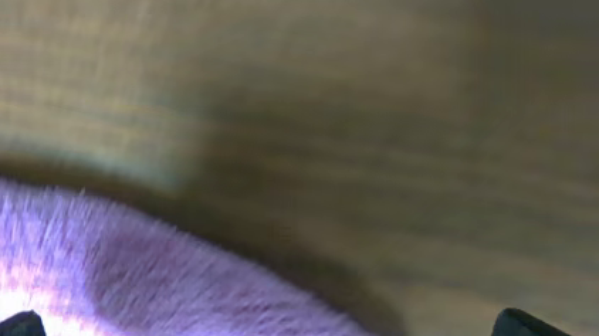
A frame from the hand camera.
As the crow flies, the surface at column 444, row 132 to the surface at column 328, row 309 is 0.06 m.
By my estimate, the surface at column 328, row 309 is 0.13 m from the camera.
The distance between the camera and the surface at column 131, row 38 comes out to 0.13 m.
The surface at column 444, row 132 lies at roughly 0.14 m from the camera.
The camera is separated from the surface at column 328, row 267 by 0.13 m.
The estimated depth of the surface at column 94, row 228 from the camera is 0.13 m.
From the viewpoint of this photo, the surface at column 449, row 186 is 0.14 m away.
The camera sees the surface at column 497, row 128 at a depth of 0.14 m.
